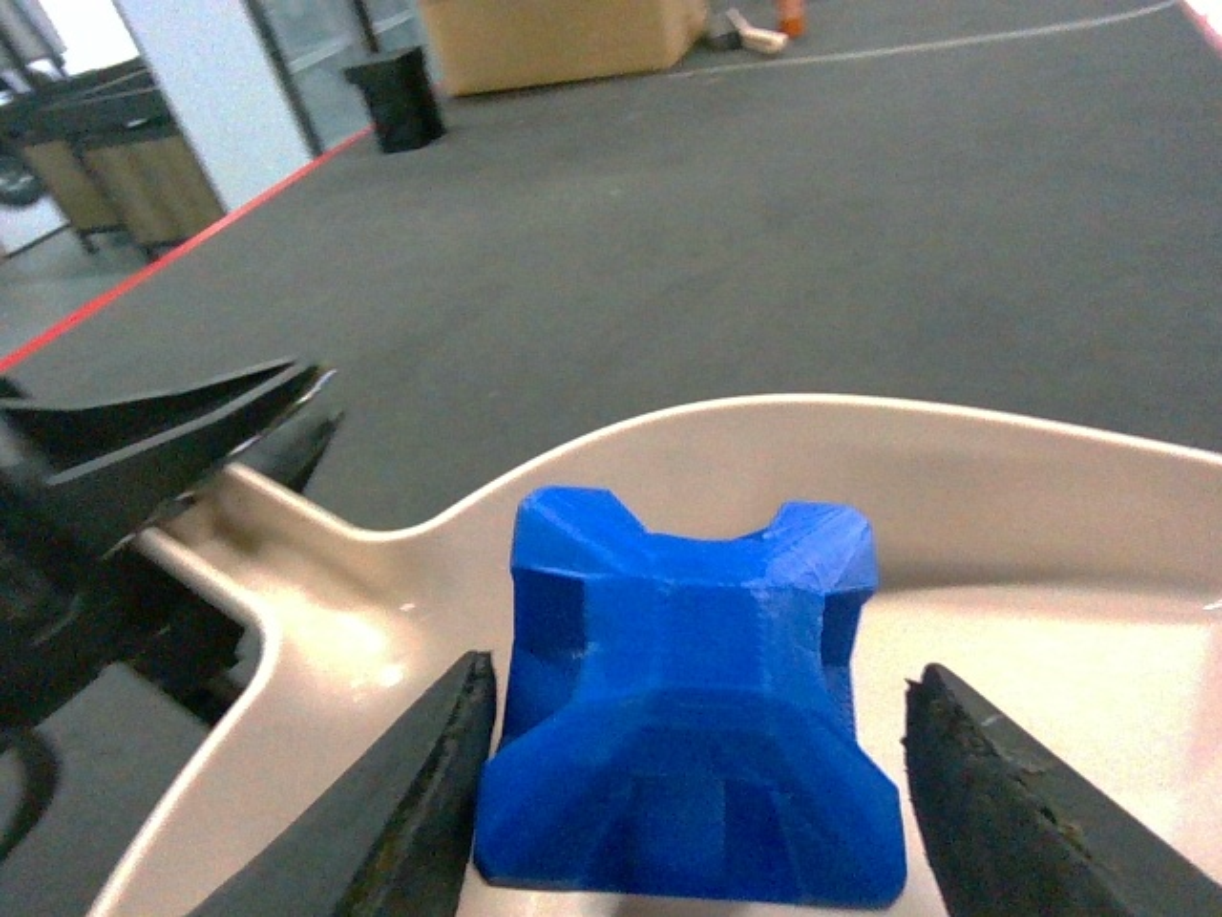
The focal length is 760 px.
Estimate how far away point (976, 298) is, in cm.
57.5
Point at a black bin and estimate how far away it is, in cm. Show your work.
Pixel: (396, 96)
Edges: (367, 110), (433, 89)
Apparent size = √((433 - 367)² + (110 - 89)²) = 69 px
Physical size ≈ 11.8 cm
Depth = focal length · physical size / apparent size = 760 · 11.8 / 69 = 130.0 cm
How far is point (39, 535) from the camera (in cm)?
16.9
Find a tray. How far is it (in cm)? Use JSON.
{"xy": [1070, 556], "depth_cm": 18.6}
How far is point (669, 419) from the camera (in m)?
0.200
